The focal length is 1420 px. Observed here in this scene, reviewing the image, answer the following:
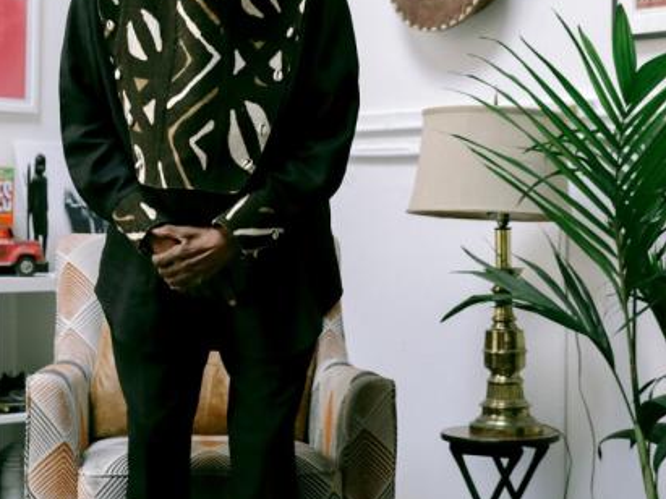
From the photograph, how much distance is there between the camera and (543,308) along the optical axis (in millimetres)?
2925

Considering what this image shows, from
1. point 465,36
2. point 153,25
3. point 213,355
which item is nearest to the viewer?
point 153,25

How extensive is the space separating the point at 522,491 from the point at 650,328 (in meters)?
0.53

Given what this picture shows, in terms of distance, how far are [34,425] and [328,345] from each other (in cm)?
75

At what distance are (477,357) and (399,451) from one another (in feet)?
1.35

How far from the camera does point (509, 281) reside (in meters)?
2.96

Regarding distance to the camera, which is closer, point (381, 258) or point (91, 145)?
point (91, 145)

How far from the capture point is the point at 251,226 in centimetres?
257

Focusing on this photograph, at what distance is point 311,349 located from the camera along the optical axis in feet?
8.78

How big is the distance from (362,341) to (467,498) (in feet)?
1.84

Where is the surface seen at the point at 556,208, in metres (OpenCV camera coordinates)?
(0.45, -0.09, 2.96)

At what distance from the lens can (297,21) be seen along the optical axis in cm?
266

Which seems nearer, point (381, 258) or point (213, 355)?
point (213, 355)

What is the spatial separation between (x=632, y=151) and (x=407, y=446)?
1.50 m

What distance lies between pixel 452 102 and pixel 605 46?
19.2 inches

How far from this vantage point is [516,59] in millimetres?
3623

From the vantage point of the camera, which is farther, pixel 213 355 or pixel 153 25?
pixel 213 355

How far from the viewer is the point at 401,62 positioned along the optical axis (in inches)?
162

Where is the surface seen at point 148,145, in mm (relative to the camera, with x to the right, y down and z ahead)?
(-344, -195, 2624)

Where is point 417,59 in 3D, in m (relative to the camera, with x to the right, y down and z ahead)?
(0.24, -0.54, 4.08)

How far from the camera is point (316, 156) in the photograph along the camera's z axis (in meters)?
2.65

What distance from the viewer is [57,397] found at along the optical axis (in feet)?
9.25

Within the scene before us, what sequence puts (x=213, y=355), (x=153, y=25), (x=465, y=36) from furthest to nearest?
(x=465, y=36) > (x=213, y=355) > (x=153, y=25)
